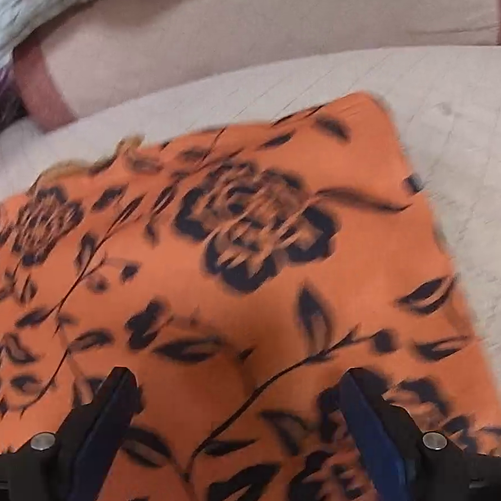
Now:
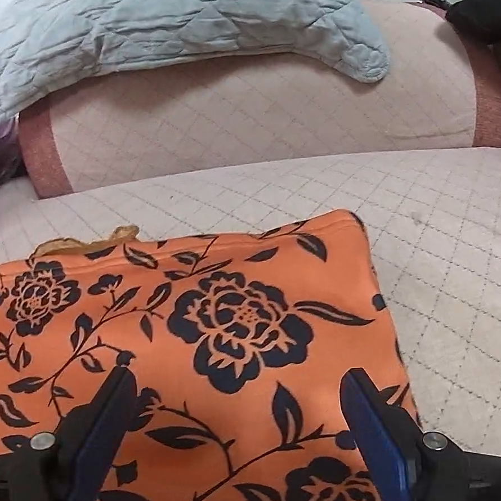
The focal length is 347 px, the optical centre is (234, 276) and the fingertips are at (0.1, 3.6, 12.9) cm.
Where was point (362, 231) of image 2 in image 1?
[388, 112]
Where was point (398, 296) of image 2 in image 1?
[434, 186]
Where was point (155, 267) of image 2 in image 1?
[160, 171]
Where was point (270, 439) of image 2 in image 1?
[295, 349]
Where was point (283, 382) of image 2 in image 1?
[307, 280]
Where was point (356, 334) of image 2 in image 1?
[389, 222]
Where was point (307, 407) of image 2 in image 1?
[336, 308]
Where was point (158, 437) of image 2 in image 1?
[169, 353]
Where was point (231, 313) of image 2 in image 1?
[242, 206]
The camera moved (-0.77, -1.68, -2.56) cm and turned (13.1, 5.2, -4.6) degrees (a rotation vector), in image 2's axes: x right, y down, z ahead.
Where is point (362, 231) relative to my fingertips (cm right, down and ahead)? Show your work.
Same point in image 1: (388, 112)
Lens distortion: too large to triangulate
Depth by eye ≈ 24.1 cm
Right of the camera ≈ 9.3 cm
Down from the camera ≈ -3.3 cm
From the fingertips = (right, down, depth) - fingertips = (9.3, -3.3, 24.1) - (0.1, 3.6, 12.9) = (9.2, -6.9, 11.2) cm
If I closed now, would that point be between the fingertips? no
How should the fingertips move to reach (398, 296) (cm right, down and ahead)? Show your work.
Same point in image 1: (434, 186)
Lens distortion: too large to triangulate
Depth by eye ≈ 24.2 cm
Right of the camera ≈ 12.4 cm
Down from the camera ≈ 1.5 cm
From the fingertips = (right, down, depth) - fingertips = (12.4, 1.5, 24.2) - (0.1, 3.6, 12.9) = (12.3, -2.1, 11.3) cm
If I closed now, would that point be between the fingertips? no
